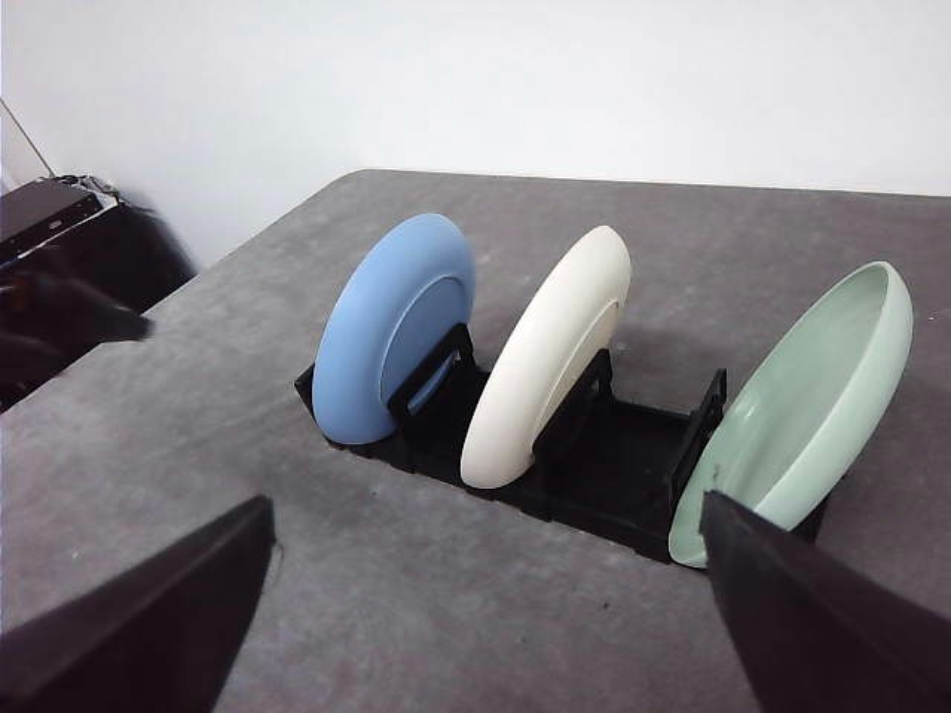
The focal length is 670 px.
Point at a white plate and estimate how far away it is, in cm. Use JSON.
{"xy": [569, 318], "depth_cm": 37.3}
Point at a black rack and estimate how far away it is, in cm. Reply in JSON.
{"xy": [615, 461], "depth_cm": 50.3}
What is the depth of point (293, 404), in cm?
67.7
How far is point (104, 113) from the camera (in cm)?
148.5
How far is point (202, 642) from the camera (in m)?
0.098
